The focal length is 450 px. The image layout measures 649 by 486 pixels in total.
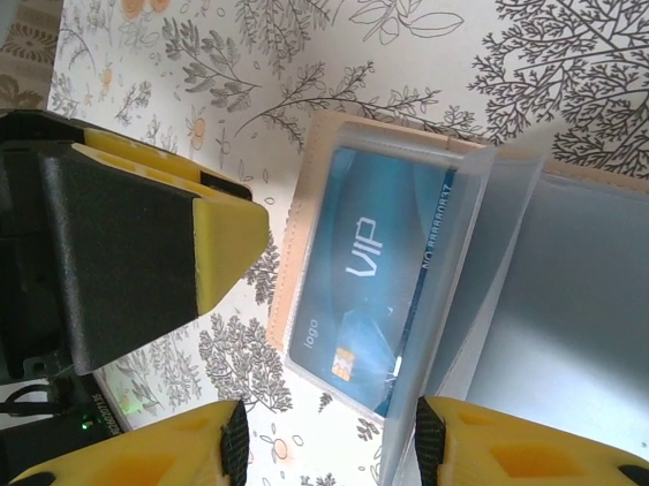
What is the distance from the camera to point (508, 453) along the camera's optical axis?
70 mm

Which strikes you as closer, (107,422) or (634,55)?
(634,55)

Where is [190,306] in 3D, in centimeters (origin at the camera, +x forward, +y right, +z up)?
(12.9, -3.8, -1.8)

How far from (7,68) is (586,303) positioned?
0.550 m

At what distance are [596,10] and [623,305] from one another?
8.0 centimetres

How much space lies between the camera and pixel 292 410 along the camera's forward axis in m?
0.202

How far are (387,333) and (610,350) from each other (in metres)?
0.064

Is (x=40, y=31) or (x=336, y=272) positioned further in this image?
(x=40, y=31)

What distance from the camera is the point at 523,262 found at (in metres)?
0.133

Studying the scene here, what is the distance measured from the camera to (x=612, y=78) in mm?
119

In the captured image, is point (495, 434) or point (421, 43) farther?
point (421, 43)

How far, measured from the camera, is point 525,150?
134mm

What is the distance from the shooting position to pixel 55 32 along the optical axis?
463mm

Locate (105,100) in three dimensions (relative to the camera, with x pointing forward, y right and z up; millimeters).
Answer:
(341, -166, 108)

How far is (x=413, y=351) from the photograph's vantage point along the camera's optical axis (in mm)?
145

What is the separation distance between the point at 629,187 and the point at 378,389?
0.098 meters

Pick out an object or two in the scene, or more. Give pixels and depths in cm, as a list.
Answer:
- holder (579, 271): 12.3 cm

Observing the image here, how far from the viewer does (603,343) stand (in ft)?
0.385
